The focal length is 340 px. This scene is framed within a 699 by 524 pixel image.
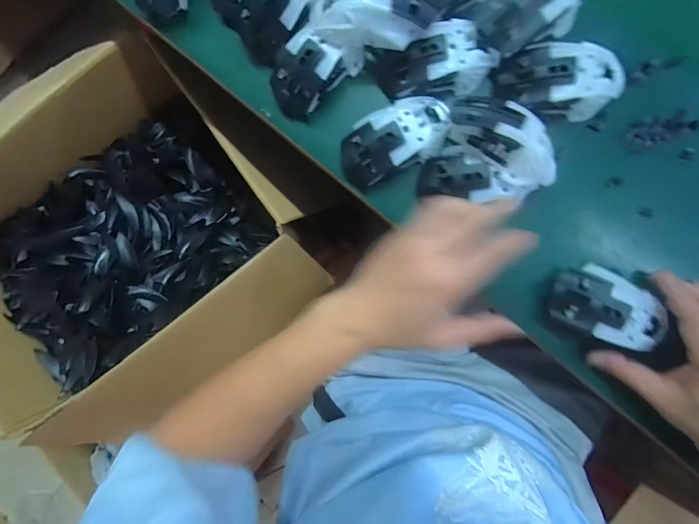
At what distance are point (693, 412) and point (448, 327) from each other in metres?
0.23

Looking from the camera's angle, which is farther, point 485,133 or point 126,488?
point 485,133

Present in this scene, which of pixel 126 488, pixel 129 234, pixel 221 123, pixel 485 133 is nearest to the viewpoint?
pixel 126 488

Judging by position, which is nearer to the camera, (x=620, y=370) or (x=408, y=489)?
(x=408, y=489)

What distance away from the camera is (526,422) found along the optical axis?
16.09 inches

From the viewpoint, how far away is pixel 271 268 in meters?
0.48

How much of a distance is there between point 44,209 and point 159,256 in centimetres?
20.9

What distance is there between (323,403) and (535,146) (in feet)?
1.25

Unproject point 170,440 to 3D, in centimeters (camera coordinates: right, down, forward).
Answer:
(-14.1, 14.1, 26.7)

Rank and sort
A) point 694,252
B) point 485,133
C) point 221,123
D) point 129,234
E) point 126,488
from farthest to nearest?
1. point 129,234
2. point 221,123
3. point 694,252
4. point 485,133
5. point 126,488

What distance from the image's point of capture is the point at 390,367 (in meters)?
0.45

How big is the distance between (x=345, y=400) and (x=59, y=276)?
1.787 ft

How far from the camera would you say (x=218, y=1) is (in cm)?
36.4

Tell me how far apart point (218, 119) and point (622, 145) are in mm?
485

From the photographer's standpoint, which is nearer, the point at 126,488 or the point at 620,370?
the point at 126,488

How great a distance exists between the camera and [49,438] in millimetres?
477

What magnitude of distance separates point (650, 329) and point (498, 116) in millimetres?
242

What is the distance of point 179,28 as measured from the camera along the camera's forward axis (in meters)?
0.38

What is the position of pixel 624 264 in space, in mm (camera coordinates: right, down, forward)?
(285, 2, 352)

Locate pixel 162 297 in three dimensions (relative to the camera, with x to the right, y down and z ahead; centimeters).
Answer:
(-34.2, 6.4, 61.9)

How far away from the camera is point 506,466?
0.31 meters

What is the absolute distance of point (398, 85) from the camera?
0.35 m

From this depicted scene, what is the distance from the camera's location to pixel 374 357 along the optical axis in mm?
454
